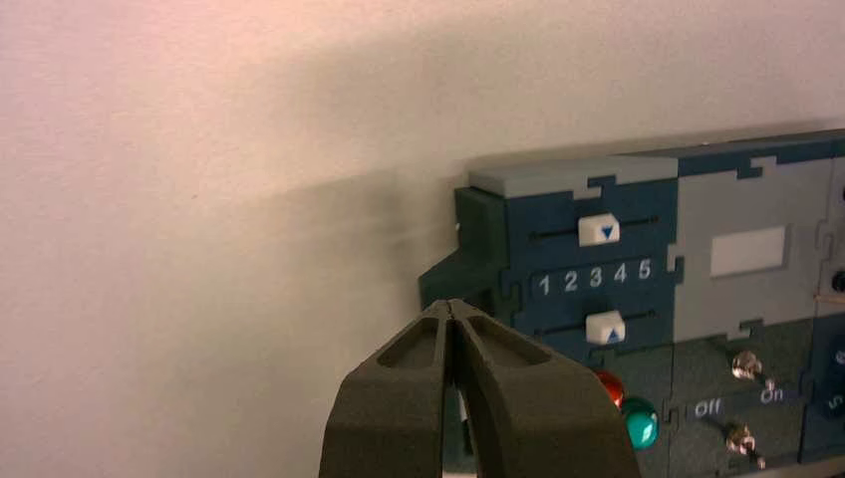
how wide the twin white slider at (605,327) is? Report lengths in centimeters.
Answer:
2.0 cm.
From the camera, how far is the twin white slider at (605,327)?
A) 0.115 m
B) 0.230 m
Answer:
B) 0.230 m
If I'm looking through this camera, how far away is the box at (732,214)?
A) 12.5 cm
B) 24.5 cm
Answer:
B) 24.5 cm
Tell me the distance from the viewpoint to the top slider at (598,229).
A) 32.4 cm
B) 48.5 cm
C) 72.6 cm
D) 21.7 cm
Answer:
D) 21.7 cm
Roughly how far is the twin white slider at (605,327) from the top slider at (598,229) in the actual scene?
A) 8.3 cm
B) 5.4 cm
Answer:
B) 5.4 cm
